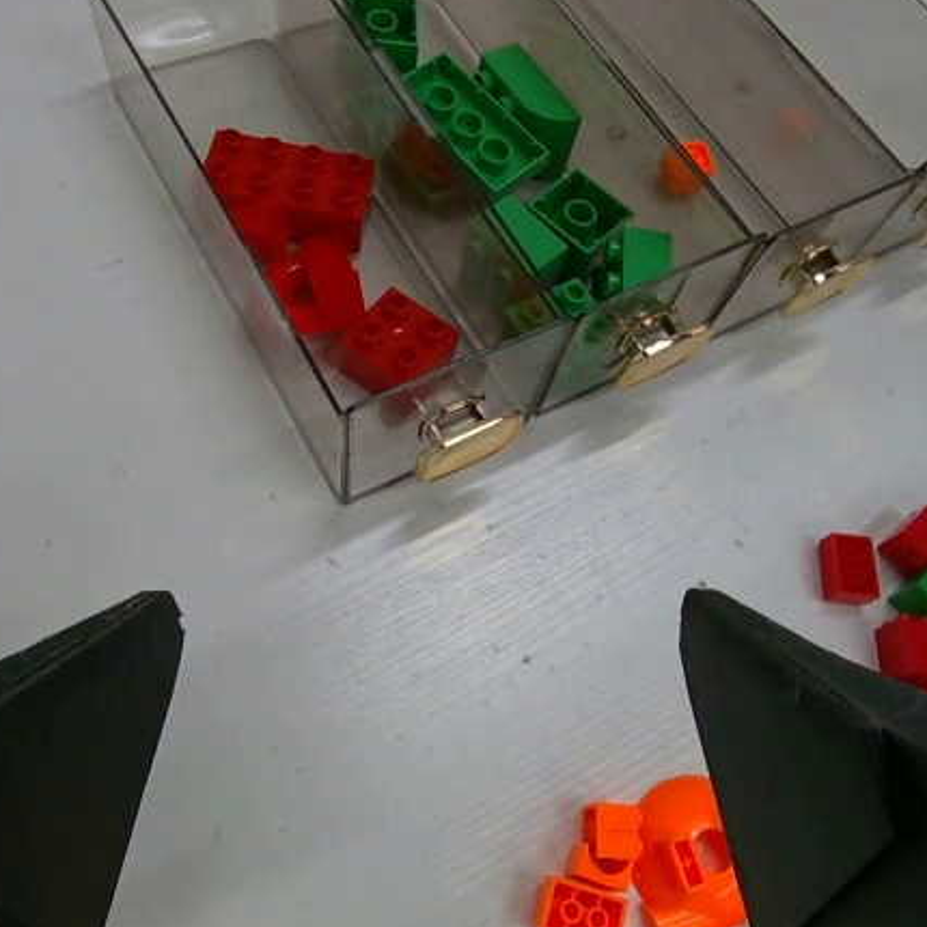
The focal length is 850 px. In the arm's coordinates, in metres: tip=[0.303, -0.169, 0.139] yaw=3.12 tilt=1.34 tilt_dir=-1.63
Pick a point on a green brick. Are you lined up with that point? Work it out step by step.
Green brick: pixel (516, 78)
Going straight down, the gripper lands at: (387, 746)
Error right in the picture ≈ 0.043 m
Error up in the picture ≈ 0.258 m
Picture right, in the arm's axes = (cos(yaw), sin(yaw)) = (cos(3.12), sin(3.12)) = (-1.000, 0.022)
Picture up, in the arm's axes = (-sin(yaw), cos(yaw)) = (-0.022, -1.000)
Move = error right · picture right + error up · picture up = 0.043 · (-1.000, 0.022) + 0.258 · (-0.022, -1.000) = (-0.049, -0.257) m
New position = tip + move = (0.303, -0.169) + (-0.049, -0.257) = (0.254, -0.426) m
Distance to move = √((-0.049)² + (-0.257)²) = 0.262 m
Lined up (within 0.02 m)? 0.262 ≥ 0.02, so no
